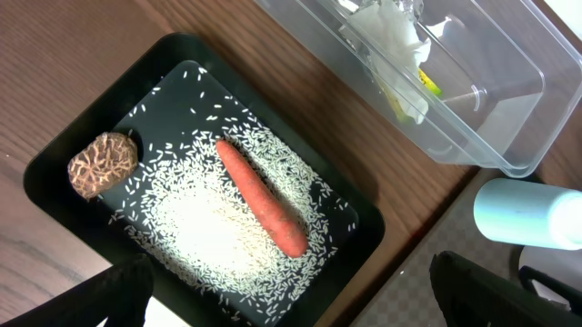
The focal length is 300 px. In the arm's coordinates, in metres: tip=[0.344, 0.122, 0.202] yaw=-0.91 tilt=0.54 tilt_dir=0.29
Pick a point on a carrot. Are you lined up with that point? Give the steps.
Carrot: pixel (279, 225)
Going straight down, the gripper lands at: (248, 207)
Gap right in the picture ≈ 0.028 m
Gap up in the picture ≈ -0.016 m
Picture right, in the arm's axes = (cos(yaw), sin(yaw)) = (cos(-0.91), sin(-0.91)) = (0.614, -0.790)
Picture up, in the arm's axes = (-sin(yaw), cos(yaw)) = (0.790, 0.614)
Move = gap right × picture right + gap up × picture up = 0.028 × (0.614, -0.790) + (-0.016) × (0.790, 0.614) = (0.005, -0.032) m
Target = tip + move = (0.344, 0.122) + (0.005, -0.032) = (0.349, 0.090) m
Length of the move = √(0.005² + (-0.032)²) = 0.032 m
Lined up (within 0.02 m)? 0.032 ≥ 0.02, so no
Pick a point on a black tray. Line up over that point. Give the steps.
Black tray: pixel (82, 216)
Going straight down, the gripper lands at: (248, 207)
Gap right in the picture ≈ -0.149 m
Gap up in the picture ≈ -0.009 m
Picture right, in the arm's axes = (cos(yaw), sin(yaw)) = (cos(-0.91), sin(-0.91)) = (0.614, -0.790)
Picture up, in the arm's axes = (-sin(yaw), cos(yaw)) = (0.790, 0.614)
Move = gap right × picture right + gap up × picture up = -0.149 × (0.614, -0.790) + (-0.009) × (0.790, 0.614) = (-0.099, 0.112) m
Target = tip + move = (0.344, 0.122) + (-0.099, 0.112) = (0.245, 0.234) m
Length of the move = √((-0.099)² + 0.112²) = 0.149 m
Lined up before the move (within 0.02 m)? 0.149 ≥ 0.02, so no
